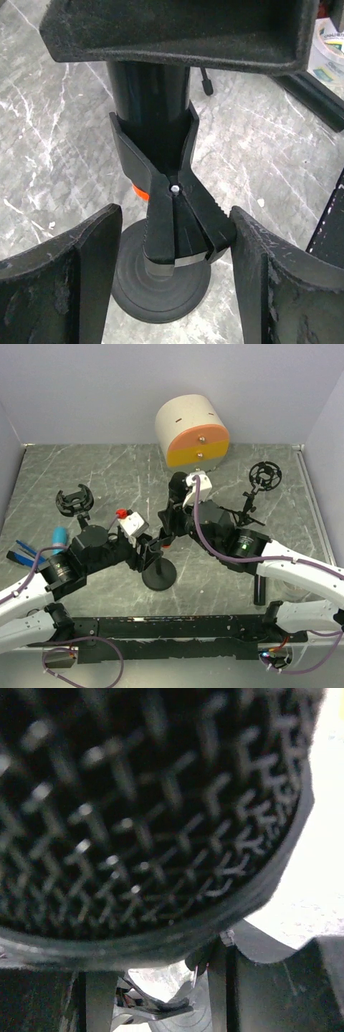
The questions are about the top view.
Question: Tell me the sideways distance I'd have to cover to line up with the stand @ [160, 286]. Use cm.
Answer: Roughly 2.2 cm left.

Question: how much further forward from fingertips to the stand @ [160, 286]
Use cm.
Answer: 3.1 cm forward.

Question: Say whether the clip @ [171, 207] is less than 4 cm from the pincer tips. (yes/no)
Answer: Yes.

